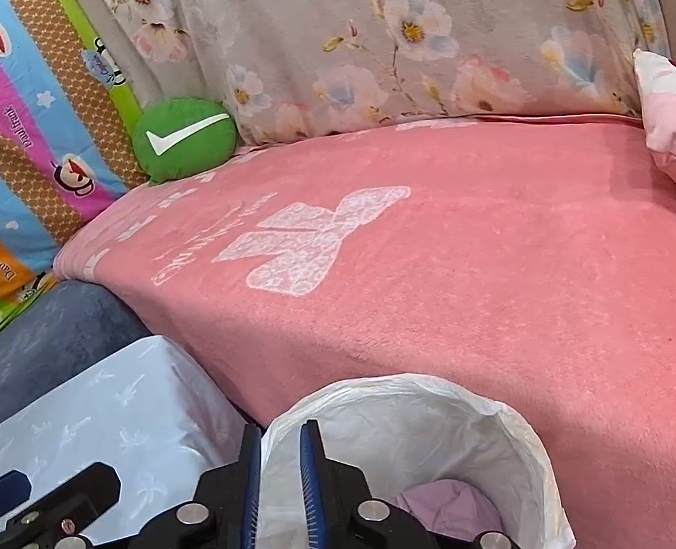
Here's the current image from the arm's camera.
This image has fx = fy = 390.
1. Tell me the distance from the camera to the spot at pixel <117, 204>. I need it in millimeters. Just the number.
1120
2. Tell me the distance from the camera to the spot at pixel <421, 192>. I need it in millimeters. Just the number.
561
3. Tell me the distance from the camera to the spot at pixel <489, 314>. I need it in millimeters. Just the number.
324
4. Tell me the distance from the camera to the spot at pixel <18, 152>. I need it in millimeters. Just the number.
829
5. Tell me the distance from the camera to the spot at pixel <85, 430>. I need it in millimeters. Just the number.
386
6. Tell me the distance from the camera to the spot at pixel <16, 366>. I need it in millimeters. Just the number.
637
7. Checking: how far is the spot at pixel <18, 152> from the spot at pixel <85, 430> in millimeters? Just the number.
940
